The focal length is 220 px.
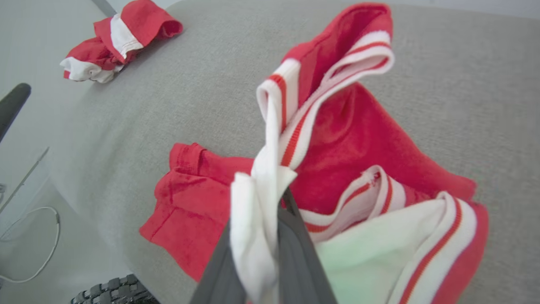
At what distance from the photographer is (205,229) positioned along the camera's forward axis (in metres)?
0.198

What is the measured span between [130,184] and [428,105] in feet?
1.146

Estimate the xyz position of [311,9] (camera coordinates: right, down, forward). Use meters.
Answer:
(0.064, -0.220, 0.334)

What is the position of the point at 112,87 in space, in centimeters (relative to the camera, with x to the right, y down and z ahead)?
(-29.0, -11.8, 39.5)

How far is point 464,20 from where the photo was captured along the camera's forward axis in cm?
25.4

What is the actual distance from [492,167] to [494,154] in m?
0.012

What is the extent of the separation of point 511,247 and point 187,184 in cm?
26.7

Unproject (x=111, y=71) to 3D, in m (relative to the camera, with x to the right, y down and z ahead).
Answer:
(-0.296, -0.150, 0.397)

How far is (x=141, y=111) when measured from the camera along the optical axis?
32.8 cm

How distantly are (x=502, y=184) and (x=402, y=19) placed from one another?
0.226 m

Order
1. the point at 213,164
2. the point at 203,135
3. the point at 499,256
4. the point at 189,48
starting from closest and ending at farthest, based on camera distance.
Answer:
the point at 499,256 → the point at 213,164 → the point at 203,135 → the point at 189,48

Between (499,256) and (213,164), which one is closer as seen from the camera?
(499,256)

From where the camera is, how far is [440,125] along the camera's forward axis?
0.196 meters

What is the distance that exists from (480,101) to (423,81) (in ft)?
0.171

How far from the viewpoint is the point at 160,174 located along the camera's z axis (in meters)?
0.268

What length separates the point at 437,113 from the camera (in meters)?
0.202

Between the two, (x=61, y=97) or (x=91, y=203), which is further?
(x=61, y=97)

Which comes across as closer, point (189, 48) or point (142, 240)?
point (142, 240)

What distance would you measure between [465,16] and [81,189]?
566 mm

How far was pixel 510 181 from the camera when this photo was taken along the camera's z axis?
6.45 inches

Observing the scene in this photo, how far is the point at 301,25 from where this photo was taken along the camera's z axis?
12.42 inches

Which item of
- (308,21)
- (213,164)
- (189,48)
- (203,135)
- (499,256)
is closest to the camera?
(499,256)

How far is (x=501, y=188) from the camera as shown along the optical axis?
0.163m
